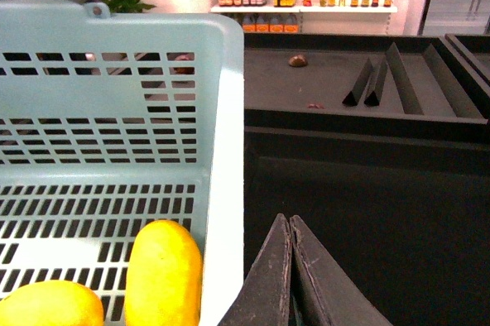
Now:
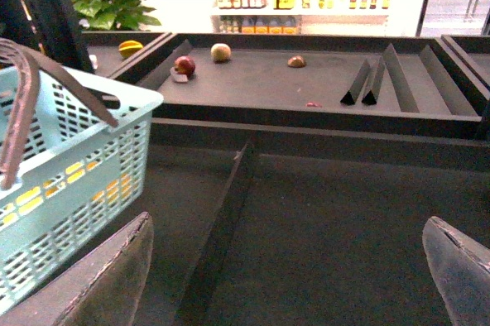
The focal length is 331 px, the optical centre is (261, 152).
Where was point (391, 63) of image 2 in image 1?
[394, 63]
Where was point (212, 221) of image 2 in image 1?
hidden
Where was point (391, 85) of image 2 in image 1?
[394, 86]
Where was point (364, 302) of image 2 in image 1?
hidden
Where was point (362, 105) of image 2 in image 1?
[365, 106]
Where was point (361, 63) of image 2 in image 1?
[363, 62]
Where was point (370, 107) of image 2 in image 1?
[372, 109]
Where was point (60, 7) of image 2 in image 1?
hidden
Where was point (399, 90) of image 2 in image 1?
[402, 91]
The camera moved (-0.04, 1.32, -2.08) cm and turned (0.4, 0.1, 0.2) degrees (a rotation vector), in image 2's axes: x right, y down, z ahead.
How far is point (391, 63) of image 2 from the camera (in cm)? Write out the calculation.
In image 1: (394, 63)
Lens distortion: small
Without the rotation = (394, 63) rotated by (-0.4, -0.1, -0.2) degrees = (393, 65)
Shift in x = 393 - 391 = 2 px, too small to triangulate
Estimated depth ≈ 128.0 cm
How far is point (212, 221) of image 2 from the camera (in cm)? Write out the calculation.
In image 1: hidden, so can't triangulate
Estimated depth ≈ 55.6 cm
